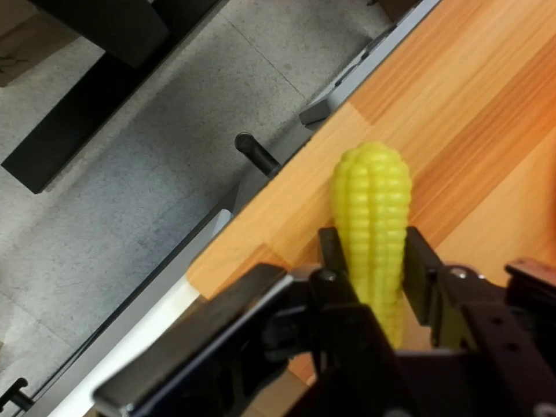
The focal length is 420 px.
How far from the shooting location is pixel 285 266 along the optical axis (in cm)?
18.8

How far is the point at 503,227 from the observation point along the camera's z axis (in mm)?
196

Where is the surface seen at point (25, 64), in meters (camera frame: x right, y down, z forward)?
(-0.373, -0.213, 0.651)

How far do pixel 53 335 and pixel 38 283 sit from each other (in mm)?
95

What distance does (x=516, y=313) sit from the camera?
0.11 metres

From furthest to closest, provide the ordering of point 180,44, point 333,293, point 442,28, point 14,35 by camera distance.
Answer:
point 180,44, point 14,35, point 442,28, point 333,293

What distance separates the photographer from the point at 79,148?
2.226 ft

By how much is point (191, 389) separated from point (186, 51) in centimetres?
68.2

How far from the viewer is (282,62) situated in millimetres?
699

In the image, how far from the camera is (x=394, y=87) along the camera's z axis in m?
0.18

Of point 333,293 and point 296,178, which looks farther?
point 296,178

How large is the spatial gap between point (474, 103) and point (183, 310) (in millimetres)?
163

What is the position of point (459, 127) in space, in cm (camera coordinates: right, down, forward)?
(8.2, -3.7, 18.8)

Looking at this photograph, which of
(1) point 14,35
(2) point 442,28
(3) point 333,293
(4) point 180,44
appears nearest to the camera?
(3) point 333,293

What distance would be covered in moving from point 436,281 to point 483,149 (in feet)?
0.29

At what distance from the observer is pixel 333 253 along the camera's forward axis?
142 mm

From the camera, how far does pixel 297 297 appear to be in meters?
0.12

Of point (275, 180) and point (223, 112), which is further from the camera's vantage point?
point (223, 112)

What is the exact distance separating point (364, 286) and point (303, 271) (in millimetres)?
34

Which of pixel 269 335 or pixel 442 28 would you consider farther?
pixel 442 28

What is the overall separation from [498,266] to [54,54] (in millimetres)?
707

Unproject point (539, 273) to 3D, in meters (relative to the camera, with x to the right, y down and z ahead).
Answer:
(0.079, 0.020, 0.124)

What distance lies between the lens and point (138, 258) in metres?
0.74
